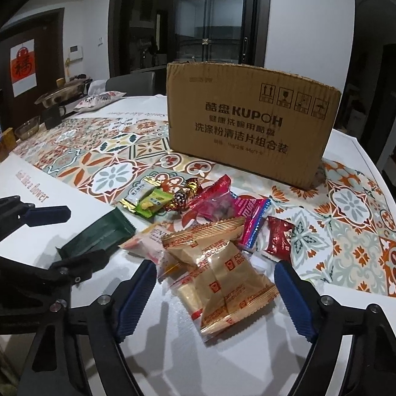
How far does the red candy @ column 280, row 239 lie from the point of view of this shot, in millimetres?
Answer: I'd estimate 159 millimetres.
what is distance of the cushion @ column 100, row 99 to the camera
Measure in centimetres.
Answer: Roughly 64.1 centimetres.
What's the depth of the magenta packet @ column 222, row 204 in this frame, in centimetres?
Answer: 19.0 centimetres, roughly.
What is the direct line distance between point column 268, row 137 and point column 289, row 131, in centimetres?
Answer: Somewhere around 2.9 centimetres.
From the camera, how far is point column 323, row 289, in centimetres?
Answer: The camera is 13.2 centimetres from point column 323, row 289.
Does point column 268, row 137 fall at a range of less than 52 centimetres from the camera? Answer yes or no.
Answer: Yes
